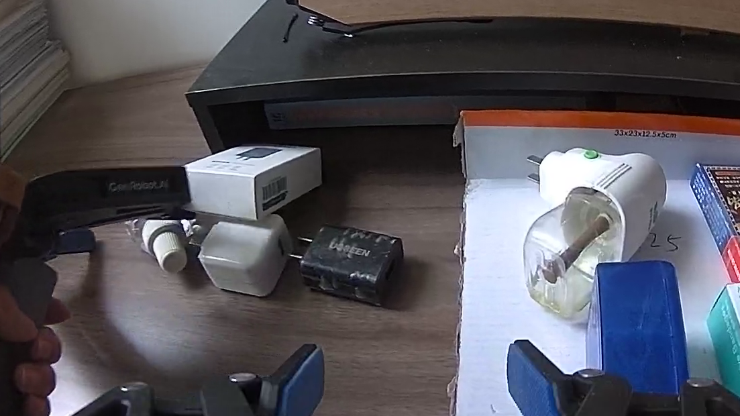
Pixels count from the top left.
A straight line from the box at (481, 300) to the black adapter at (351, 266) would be 0.07 m long.
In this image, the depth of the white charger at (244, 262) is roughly 0.25 m.
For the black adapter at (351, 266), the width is 0.05 m.
